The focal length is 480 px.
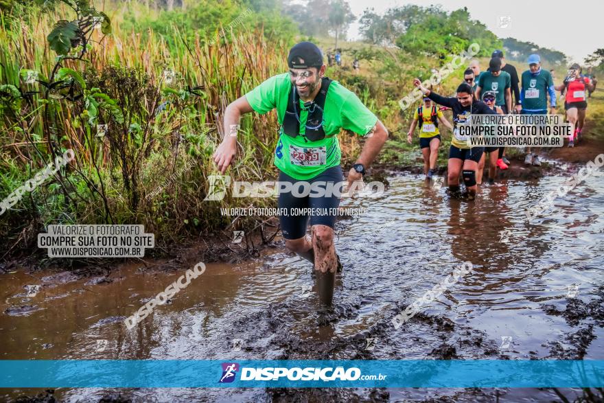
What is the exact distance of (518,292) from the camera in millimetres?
4344

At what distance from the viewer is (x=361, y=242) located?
5969 millimetres

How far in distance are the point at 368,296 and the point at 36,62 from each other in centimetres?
493

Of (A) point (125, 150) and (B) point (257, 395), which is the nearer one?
(B) point (257, 395)

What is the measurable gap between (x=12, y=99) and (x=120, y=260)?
193 centimetres

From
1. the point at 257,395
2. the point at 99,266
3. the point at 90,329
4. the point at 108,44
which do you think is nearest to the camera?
the point at 257,395

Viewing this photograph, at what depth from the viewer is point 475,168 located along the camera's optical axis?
24.8 ft

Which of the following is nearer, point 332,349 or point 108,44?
point 332,349

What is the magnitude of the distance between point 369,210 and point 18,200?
4727 millimetres

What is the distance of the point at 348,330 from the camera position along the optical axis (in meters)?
3.74

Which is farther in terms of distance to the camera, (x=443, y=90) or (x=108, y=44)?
(x=443, y=90)

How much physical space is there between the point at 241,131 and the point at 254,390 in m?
4.53

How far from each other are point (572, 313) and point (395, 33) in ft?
88.0

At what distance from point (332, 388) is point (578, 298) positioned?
2496 millimetres

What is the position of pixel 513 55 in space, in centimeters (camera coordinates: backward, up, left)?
(-4738, 1436, -2089)

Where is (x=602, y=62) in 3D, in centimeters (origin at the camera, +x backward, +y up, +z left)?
(-1722, 497, -1079)

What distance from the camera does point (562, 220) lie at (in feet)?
21.6

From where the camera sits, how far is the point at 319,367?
323cm

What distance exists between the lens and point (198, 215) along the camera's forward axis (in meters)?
5.70

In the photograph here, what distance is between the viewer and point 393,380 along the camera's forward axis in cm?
310

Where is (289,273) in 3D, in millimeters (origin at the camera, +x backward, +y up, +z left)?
(-4988, -749, 125)

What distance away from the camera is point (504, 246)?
5629mm

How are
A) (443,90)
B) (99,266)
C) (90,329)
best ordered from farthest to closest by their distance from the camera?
1. (443,90)
2. (99,266)
3. (90,329)
